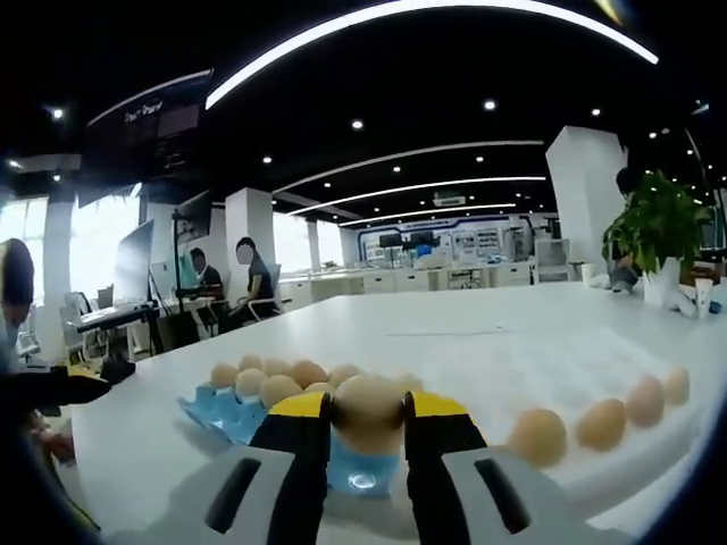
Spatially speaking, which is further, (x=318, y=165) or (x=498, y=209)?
(x=498, y=209)

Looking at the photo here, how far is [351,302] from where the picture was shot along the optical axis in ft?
3.223

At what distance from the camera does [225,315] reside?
6.971ft

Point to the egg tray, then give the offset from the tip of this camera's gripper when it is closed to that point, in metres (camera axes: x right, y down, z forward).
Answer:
(223, 416), offset (-0.158, 0.082, 0.056)

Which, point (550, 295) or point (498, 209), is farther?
point (498, 209)

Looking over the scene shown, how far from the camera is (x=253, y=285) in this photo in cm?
211.8

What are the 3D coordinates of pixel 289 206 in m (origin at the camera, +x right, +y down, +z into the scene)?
(-1.981, -1.915, 5.642)

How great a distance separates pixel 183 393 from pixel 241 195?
188.02 inches

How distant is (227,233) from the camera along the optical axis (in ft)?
13.865

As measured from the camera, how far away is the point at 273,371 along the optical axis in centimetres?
24.5

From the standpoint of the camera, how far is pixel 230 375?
0.751 feet

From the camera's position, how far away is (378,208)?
587.5 cm

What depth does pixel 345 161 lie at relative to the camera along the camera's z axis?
13.125 feet

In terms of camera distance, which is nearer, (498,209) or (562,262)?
(562,262)

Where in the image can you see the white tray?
(568, 361)

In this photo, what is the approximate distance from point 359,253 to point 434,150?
10.652 ft

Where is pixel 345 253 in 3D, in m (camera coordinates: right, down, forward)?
(-0.547, -0.709, 6.060)

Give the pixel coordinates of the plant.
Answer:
(659, 227)

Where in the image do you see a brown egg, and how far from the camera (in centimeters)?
(366, 416), 9.6 centimeters

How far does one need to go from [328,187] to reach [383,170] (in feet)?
4.748

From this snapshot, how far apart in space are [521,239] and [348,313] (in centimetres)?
326.5
